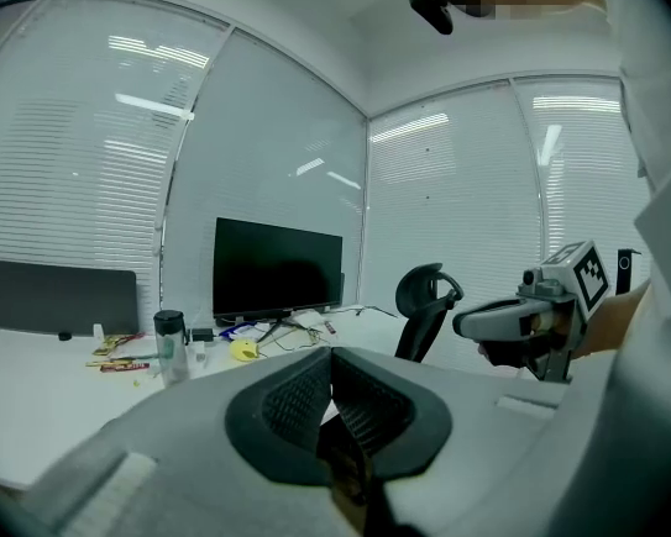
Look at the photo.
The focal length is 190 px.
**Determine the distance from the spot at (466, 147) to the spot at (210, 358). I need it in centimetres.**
distance from the spot at (466, 147) to the spot at (210, 358) is roughly 167.8 centimetres

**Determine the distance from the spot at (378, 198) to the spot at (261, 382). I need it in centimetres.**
distance from the spot at (378, 198) to the spot at (261, 382) is roughly 148.1 centimetres

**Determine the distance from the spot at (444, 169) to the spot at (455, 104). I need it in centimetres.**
distance from the spot at (444, 169) to the spot at (455, 104) is roughly 54.6 centimetres

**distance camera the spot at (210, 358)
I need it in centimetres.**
The z-distance from the camera to the spot at (210, 358) is 49.9 centimetres.

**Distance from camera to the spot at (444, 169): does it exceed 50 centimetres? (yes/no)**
yes

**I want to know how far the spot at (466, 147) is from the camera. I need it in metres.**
The spot at (466, 147) sits 0.913 metres from the camera.

